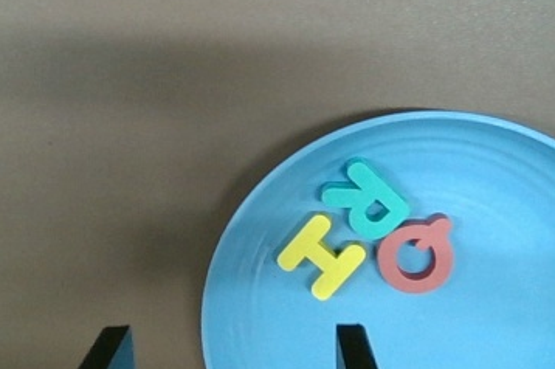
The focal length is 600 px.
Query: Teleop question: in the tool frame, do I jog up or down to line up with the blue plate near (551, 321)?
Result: down
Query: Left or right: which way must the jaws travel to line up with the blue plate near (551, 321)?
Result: right
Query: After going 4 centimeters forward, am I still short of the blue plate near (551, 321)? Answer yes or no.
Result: yes
